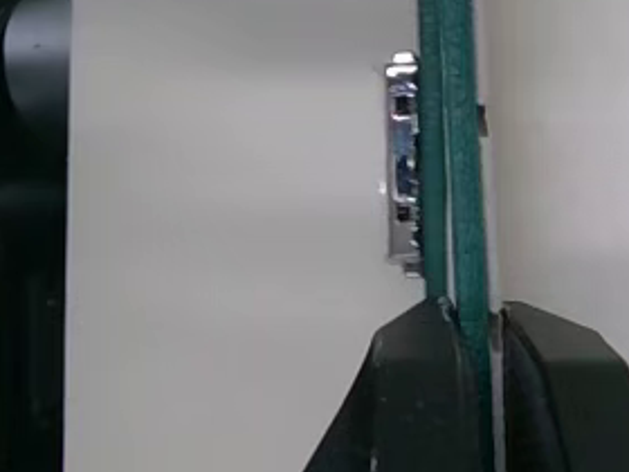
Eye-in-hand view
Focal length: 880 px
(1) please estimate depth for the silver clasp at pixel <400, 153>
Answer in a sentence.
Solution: I'd say 11.2 centimeters.
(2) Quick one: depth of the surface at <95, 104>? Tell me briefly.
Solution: Depth: 22.3 centimeters.
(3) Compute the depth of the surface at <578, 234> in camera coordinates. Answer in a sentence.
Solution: I'd estimate 14.4 centimeters.
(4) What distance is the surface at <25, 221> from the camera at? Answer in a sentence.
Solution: The surface at <25, 221> sits about 32.9 centimeters away.
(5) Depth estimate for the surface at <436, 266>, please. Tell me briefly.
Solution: Roughly 9.8 centimeters.
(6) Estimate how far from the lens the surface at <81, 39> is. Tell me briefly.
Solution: 22.7 centimeters, roughly.
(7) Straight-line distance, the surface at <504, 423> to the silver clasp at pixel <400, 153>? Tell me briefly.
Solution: 4.2 centimeters
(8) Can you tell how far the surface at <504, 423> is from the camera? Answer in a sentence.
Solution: Its depth is about 8.2 centimeters.
